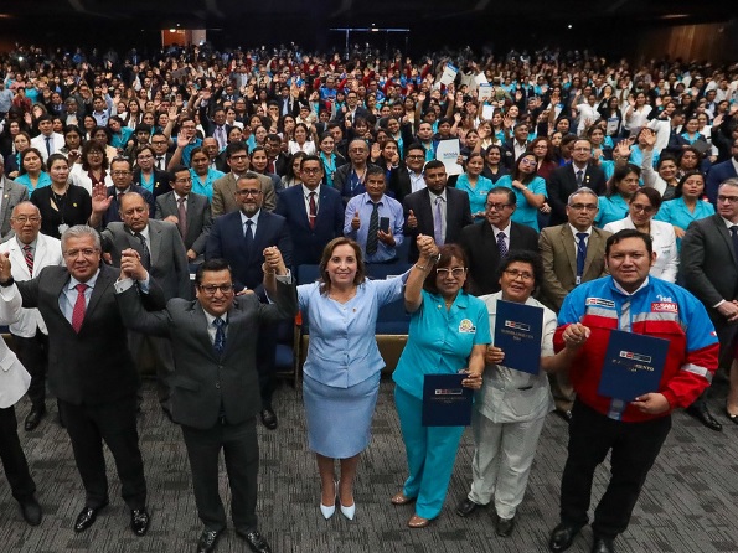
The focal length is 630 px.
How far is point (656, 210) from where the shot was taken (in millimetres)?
4321

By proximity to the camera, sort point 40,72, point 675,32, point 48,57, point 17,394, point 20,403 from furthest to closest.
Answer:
point 675,32
point 48,57
point 40,72
point 20,403
point 17,394

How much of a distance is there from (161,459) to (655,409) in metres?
2.62

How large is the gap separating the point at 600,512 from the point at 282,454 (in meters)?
1.75

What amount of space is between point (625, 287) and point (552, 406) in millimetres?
816

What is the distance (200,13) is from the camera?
67.2 ft

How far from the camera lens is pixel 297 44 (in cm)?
2493

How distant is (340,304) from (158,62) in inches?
695

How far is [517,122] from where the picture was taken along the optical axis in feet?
29.3

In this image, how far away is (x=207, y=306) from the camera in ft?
8.52

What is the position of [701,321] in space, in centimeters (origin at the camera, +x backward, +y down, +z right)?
(-283, 19, 133)

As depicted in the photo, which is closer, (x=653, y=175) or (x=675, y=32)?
(x=653, y=175)

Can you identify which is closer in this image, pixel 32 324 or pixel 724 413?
pixel 32 324

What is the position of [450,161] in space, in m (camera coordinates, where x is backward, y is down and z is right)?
(-6.31, -1.11, 0.76)

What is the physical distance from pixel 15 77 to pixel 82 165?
9.64 metres

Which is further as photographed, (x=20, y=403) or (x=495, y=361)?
(x=20, y=403)

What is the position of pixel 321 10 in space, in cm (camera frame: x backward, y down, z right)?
(-2064, -872, -161)

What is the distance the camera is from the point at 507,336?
282cm

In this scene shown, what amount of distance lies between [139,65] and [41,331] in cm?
1482

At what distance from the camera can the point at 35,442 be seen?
12.3ft

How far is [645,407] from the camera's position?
2711 mm

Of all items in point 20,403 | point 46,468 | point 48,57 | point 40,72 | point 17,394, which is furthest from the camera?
point 48,57

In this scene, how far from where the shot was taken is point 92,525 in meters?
3.07
